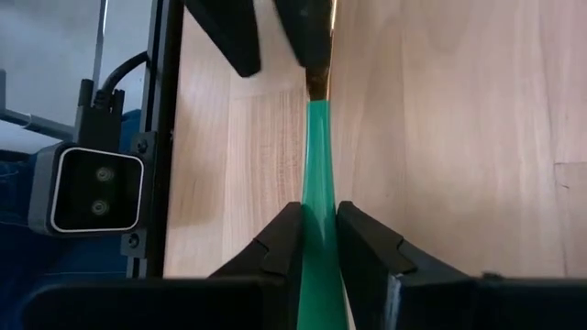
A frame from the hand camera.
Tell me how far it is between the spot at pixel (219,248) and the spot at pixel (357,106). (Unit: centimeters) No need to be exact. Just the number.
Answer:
10
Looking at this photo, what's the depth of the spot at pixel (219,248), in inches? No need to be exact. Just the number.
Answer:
6
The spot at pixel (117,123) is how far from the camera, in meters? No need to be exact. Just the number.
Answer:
0.18
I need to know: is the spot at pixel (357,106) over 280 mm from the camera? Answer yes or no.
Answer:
no
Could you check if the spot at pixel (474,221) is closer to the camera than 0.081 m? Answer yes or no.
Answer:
no
